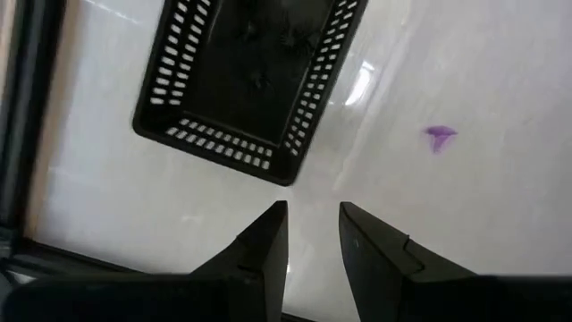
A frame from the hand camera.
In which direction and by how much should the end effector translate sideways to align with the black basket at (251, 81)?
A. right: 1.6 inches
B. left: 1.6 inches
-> B
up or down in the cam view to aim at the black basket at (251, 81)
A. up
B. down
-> A
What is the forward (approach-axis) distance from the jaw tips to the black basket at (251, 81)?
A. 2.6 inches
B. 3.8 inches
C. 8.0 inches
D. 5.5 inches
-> D
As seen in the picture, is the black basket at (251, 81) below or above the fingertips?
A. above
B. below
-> A
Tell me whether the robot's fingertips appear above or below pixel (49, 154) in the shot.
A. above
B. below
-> B
